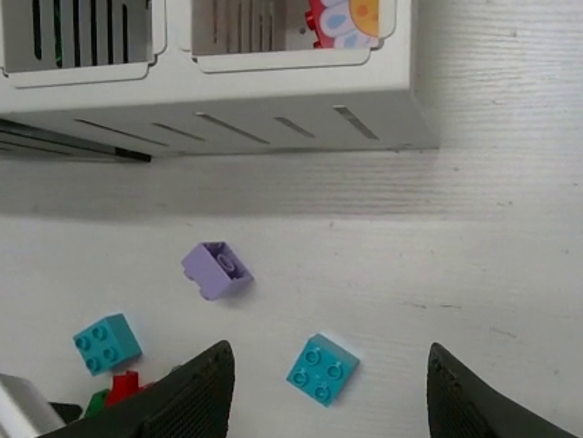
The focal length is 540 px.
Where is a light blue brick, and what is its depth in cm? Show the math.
Location: (325, 366)
Edges: (306, 394), (338, 345)
Size in the image = sqrt((338 - 306)^2 + (394 - 345)^2) = 59 px
Actual size: about 3.6 cm
Depth = focal length * actual size / size in the image = 540 * 3.6 / 59 = 32.9 cm
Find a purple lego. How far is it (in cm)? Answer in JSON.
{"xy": [210, 265], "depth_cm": 32.8}
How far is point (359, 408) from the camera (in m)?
0.35
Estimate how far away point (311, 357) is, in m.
0.33
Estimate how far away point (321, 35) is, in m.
0.27
